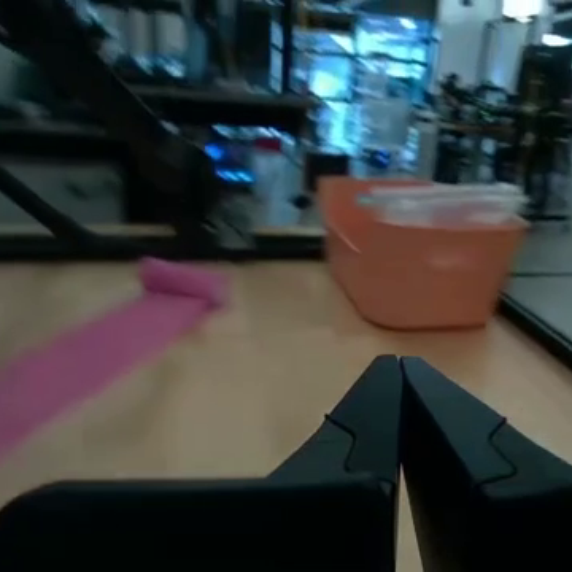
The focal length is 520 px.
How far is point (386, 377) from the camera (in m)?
0.092
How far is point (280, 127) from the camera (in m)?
1.114
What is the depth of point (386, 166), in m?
4.109
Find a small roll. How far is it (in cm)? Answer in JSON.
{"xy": [173, 278], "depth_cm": 57.9}
